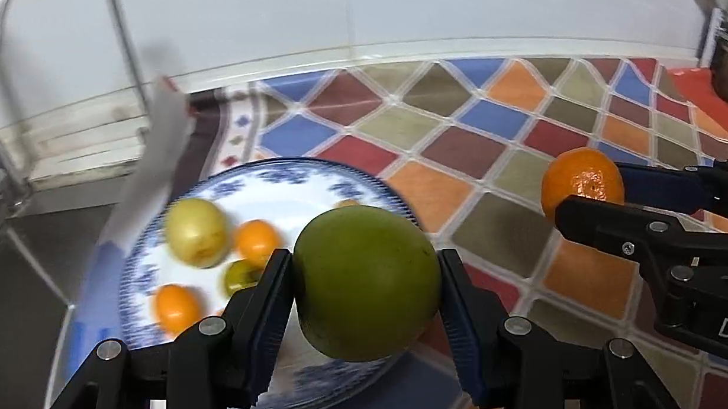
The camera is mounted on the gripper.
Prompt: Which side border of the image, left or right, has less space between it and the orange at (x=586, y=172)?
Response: right

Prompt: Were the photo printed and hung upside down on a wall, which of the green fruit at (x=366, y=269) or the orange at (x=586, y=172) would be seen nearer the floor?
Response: the orange

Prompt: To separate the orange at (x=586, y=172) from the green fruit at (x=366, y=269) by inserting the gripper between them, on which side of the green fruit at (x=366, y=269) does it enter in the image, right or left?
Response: right

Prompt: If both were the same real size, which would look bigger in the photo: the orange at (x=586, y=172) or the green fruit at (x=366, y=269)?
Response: the green fruit

